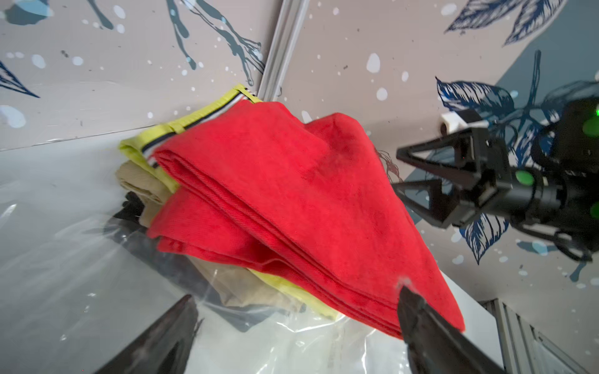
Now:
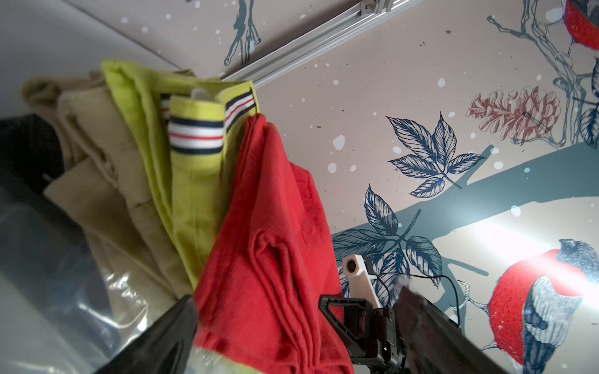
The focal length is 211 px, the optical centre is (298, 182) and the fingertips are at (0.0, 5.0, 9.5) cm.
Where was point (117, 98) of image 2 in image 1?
[131, 159]
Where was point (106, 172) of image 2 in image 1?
[154, 200]
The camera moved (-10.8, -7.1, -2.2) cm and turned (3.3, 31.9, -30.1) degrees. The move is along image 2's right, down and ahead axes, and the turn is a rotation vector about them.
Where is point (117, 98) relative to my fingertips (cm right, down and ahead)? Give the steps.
In image 1: (131, 159)
Lens distortion: small
Corrected for the turn = (131, 159) rotated by (-3.3, -31.9, 30.1) degrees = (-154, -66)
Disparity in x = -154 − 117 = -271 px
Pixels from centre = -154 − 298 = -452 px
Depth = (focal length × move right − pixels from centre × move ahead) / disparity = (211 × (-10.8) − (-452) × (-2.2)) / (-271) = (-2278.8 − 994.4) / (-271) = -3273.2 / (-271) = 12.1 cm
Right of the camera ≈ -10.4 cm
Down from the camera ≈ -4.6 cm
From the fingertips = (right, down, depth) − fingertips = (-10.4, -4.6, 12.1) − (0.0, 5.0, 9.5) = (-10.4, -9.6, 2.6) cm
If I closed now, would that point be between the fingertips? no
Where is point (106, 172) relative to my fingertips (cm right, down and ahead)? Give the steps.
In image 1: (154, 200)
Lens distortion: small
Corrected for the turn = (154, 200) rotated by (-3.3, -31.9, 30.1) degrees = (-144, 35)
Disparity in x = -144 − 106 = -250 px
Pixels from centre = -144 − 298 = -442 px
Depth = (focal length × move right − pixels from centre × move ahead) / disparity = (211 × (-10.8) − (-442) × (-2.2)) / (-250) = (-2278.8 − 972.4) / (-250) = -3251.2 / (-250) = 13.0 cm
Right of the camera = (x − centre x) × depth / focal length = (106 − 298) × 13.0 / 211 = -11.8 cm
Down from the camera = (y − centre y) × depth / focal length = (172 − 182) × 13.0 / 211 = -0.6 cm
From the fingertips = (right, down, depth) − fingertips = (-11.8, -0.6, 13.0) − (0.0, 5.0, 9.5) = (-11.8, -5.6, 3.5) cm
If I closed now, would that point be between the fingertips? no
